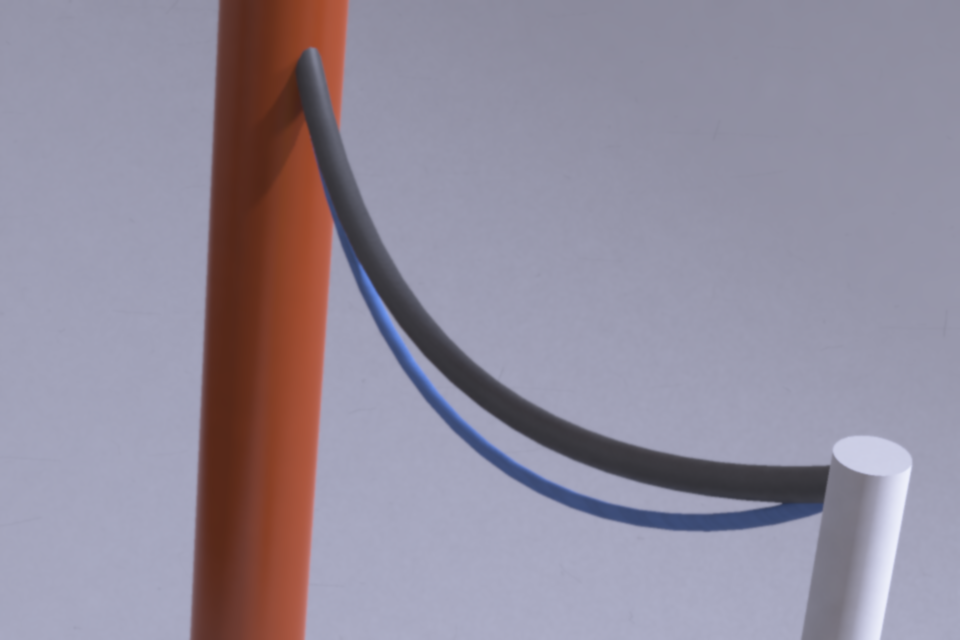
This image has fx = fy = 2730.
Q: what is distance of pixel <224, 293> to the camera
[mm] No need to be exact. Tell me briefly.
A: The depth is 616 mm.
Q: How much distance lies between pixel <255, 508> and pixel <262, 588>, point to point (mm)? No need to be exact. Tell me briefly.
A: Looks like 22 mm.
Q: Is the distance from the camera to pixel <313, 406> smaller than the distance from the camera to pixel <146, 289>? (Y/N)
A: Y
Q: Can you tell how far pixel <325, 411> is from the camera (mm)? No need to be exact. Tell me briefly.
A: Somewhere near 931 mm.
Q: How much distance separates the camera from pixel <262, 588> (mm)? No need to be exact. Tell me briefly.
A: Maybe 649 mm.
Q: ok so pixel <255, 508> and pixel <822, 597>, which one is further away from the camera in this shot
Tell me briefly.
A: Looks like pixel <255, 508>.
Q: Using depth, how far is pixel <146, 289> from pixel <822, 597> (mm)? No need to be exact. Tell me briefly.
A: Around 592 mm.
